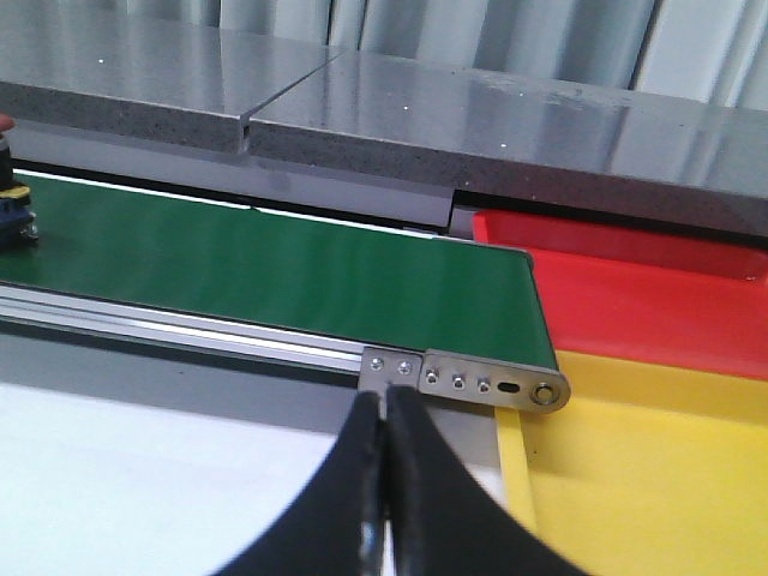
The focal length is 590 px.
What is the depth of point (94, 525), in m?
0.29
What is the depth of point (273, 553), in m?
0.06
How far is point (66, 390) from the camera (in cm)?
36.3
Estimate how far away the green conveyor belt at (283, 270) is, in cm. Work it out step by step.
Real size ≈ 32.7 cm
Opposite edges: (41, 232), (541, 312)
Size in pixels = √((541 - 41)² + (312 - 232)²) = 506 px
Depth = focal length × real size / size in pixels = 590 × 32.7 / 506 = 38.1 cm
